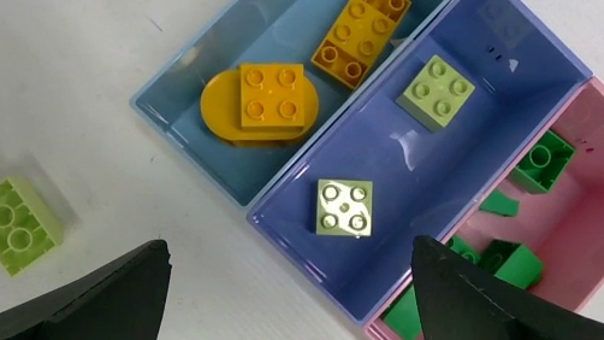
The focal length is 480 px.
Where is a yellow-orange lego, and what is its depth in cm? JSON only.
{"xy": [367, 23], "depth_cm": 27.5}
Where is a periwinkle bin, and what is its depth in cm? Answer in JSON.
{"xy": [428, 176], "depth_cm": 29.4}
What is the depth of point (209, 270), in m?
0.286
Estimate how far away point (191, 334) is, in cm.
28.4
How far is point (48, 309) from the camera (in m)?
0.090
